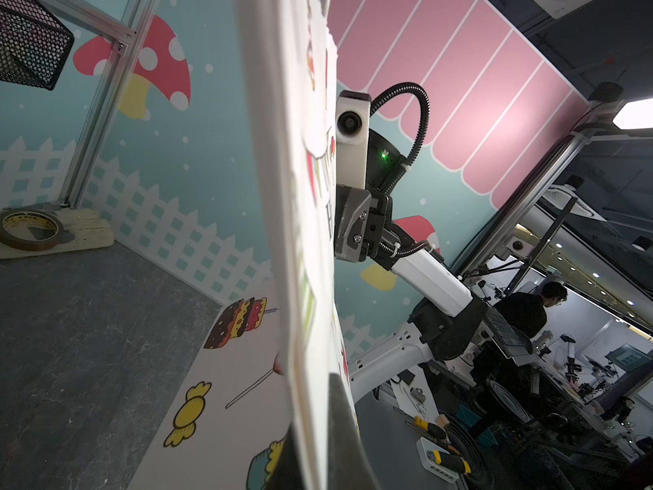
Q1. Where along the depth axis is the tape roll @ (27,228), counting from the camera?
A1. About 54.3 centimeters.

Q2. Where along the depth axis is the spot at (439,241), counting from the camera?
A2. About 75.7 centimeters.

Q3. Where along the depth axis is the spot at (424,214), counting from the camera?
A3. About 73.3 centimeters.

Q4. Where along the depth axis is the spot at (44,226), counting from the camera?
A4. About 56.7 centimeters.

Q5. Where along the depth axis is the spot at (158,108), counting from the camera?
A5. About 67.0 centimeters.

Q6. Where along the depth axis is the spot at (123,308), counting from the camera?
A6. About 56.1 centimeters.

